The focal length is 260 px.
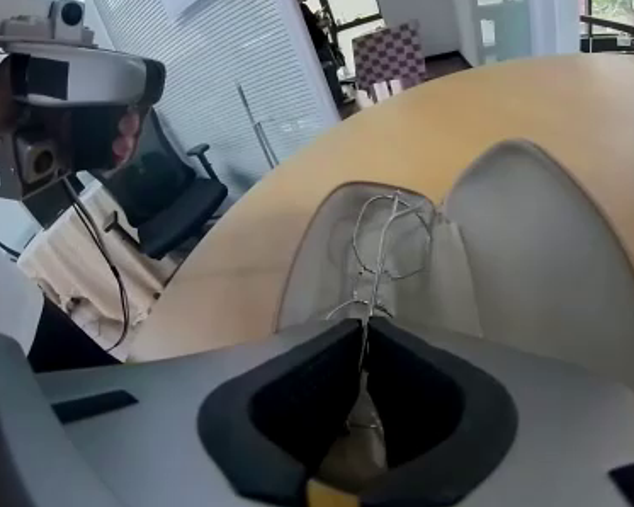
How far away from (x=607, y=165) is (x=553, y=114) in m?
0.096

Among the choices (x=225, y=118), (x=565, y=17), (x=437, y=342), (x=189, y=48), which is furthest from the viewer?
(x=225, y=118)

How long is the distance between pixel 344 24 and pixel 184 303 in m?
3.023

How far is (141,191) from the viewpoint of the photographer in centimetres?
121.7

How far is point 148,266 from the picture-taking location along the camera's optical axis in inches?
53.15

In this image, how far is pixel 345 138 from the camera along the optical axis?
0.302 meters

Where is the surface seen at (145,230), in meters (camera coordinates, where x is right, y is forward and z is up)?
(-0.879, 1.248, 0.081)

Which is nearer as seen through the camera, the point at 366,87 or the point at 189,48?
the point at 189,48

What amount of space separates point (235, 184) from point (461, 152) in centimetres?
127.7

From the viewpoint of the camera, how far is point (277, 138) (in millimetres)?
974

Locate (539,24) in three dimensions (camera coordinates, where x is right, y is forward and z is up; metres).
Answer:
(0.595, 0.350, 0.607)

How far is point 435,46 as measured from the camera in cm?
177.9

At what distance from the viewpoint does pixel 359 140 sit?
0.281 m

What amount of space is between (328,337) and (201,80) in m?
1.139

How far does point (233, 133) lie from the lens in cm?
102.9

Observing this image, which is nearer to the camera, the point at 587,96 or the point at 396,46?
the point at 587,96

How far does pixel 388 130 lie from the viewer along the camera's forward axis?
268 millimetres

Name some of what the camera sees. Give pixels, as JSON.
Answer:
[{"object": "thin wire glasses", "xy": [383, 233]}]
